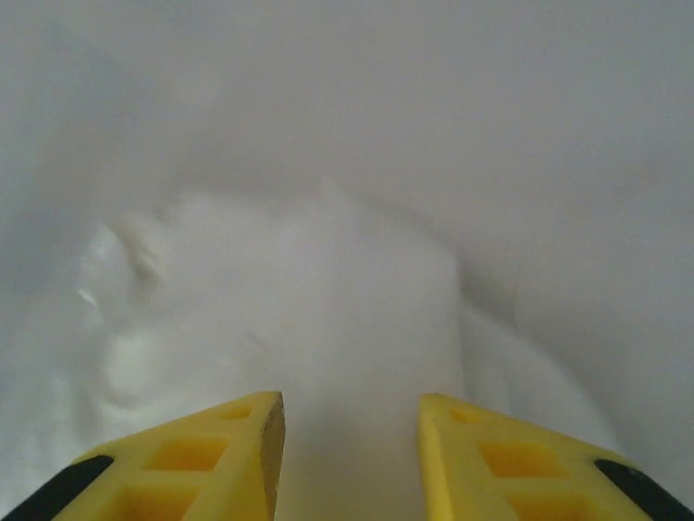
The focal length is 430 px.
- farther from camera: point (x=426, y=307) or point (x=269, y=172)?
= point (x=269, y=172)
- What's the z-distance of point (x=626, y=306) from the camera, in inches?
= 5.4
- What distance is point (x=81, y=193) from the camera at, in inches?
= 11.3
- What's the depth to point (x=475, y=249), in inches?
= 6.4
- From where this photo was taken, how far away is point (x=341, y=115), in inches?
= 7.9
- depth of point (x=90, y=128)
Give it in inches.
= 11.6
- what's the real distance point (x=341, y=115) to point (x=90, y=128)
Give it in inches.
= 7.9
